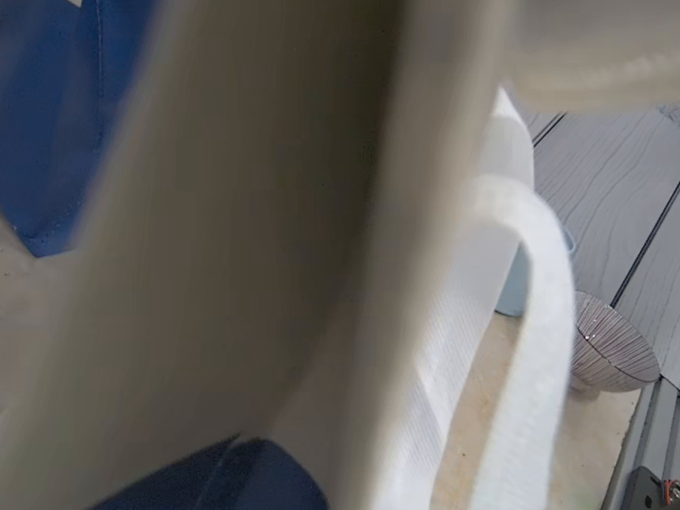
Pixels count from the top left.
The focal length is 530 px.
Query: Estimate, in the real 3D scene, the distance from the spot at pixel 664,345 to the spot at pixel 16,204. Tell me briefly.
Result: Estimated: 69.8 cm.
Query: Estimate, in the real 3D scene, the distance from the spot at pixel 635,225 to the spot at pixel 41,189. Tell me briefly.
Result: Estimated: 63.1 cm.
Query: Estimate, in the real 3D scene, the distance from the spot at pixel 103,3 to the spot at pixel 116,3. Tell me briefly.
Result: Estimated: 1.0 cm.
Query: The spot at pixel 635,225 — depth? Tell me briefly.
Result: Around 66.7 cm.
